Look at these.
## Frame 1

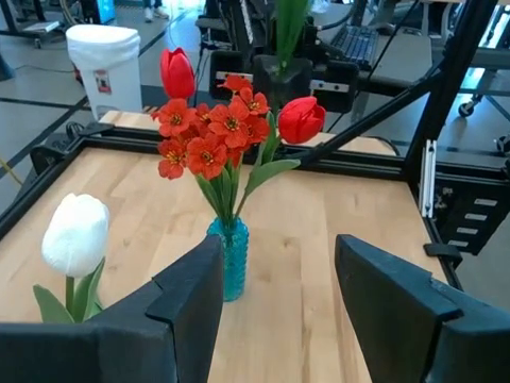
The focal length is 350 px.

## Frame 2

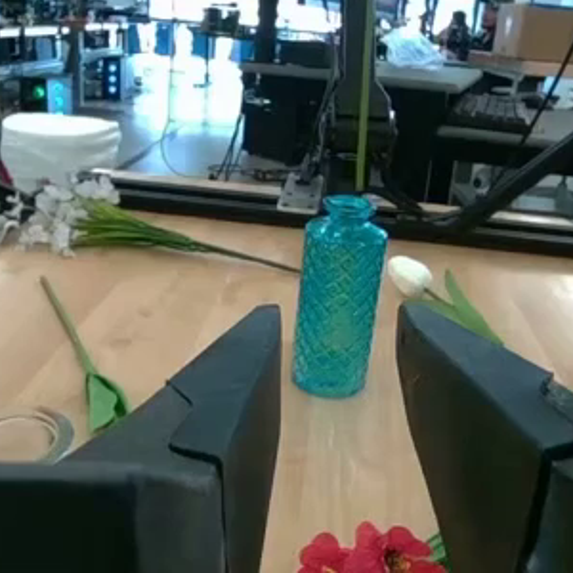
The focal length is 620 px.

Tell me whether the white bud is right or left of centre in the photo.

right

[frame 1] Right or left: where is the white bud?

left

